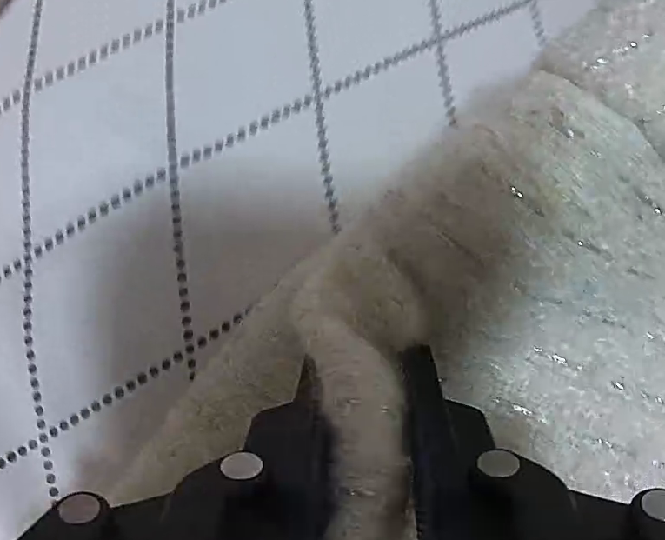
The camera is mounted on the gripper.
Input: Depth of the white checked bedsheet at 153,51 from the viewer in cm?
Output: 17.0 centimeters
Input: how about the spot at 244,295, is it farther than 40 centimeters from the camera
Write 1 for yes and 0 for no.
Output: 0
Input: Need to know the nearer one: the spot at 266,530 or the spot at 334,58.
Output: The spot at 266,530
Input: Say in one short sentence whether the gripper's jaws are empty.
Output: No, the jaws have a fold of fuzzy, pale fabric between them.
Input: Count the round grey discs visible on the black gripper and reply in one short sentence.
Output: There are four round grey discs visible on the gripper.
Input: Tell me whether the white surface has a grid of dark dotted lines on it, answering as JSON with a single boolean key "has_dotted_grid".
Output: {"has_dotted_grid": true}
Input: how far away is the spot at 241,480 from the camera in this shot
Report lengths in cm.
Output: 7.5 centimeters
